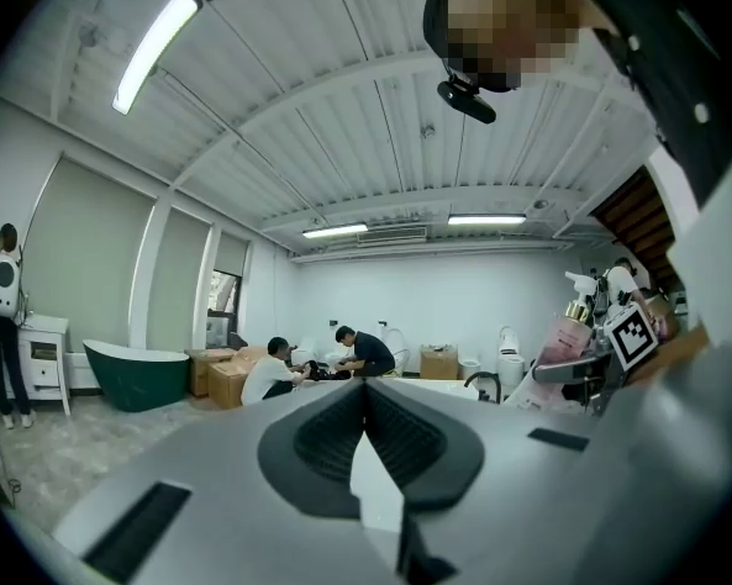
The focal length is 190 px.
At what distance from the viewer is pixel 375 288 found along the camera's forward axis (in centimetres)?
398.9

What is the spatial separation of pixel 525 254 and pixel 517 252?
0.565ft

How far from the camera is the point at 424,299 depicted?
12.023 feet

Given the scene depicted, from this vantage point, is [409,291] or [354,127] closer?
[354,127]

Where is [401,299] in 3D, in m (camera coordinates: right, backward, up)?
(0.735, -3.795, -0.141)

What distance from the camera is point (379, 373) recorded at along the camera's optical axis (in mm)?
2138

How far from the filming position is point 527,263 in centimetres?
312.5

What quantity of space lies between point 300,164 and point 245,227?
6.532 ft

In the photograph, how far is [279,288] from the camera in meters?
3.98

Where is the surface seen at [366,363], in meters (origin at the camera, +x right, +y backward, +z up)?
(0.002, -2.154, -0.849)

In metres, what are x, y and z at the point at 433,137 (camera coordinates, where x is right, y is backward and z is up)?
(0.697, -1.495, 1.559)

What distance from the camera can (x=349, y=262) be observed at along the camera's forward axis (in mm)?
4256

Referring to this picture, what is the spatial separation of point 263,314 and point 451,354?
3.55m

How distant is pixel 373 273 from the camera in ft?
13.29

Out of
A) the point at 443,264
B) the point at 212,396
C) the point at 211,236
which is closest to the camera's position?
the point at 212,396

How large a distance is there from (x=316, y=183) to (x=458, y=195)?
190.7cm

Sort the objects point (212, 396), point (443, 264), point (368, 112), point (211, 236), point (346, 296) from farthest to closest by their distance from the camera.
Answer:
point (346, 296) → point (443, 264) → point (211, 236) → point (212, 396) → point (368, 112)

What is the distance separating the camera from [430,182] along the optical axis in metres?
2.17

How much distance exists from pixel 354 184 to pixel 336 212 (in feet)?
1.76

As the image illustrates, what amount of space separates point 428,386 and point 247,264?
366.1 centimetres

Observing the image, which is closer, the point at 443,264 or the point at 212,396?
the point at 212,396

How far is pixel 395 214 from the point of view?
2979mm
